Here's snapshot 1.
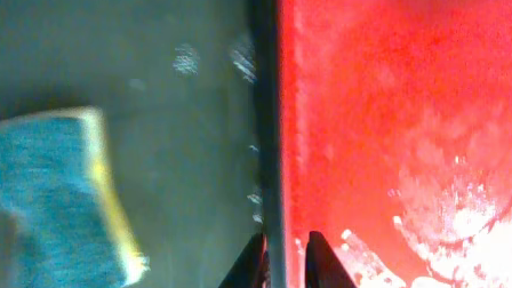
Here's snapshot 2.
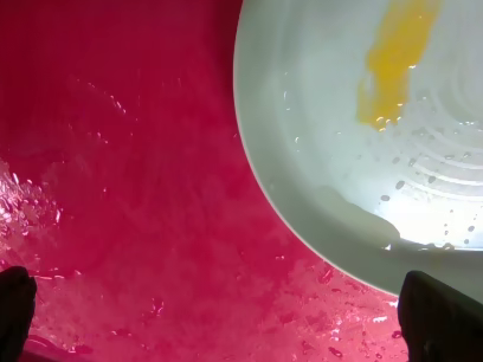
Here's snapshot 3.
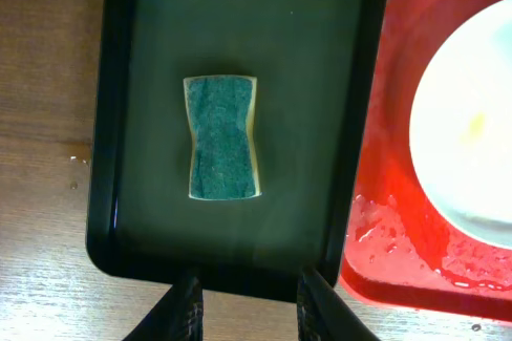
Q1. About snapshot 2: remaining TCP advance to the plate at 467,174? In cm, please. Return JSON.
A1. {"estimate_cm": 6.3}

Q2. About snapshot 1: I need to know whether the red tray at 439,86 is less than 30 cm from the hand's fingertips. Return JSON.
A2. {"estimate": true}

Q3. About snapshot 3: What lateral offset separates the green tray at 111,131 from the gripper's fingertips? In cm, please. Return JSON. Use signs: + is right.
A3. {"right_cm": -10.9}

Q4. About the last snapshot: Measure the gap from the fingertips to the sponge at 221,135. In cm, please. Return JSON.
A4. {"estimate_cm": 16.4}

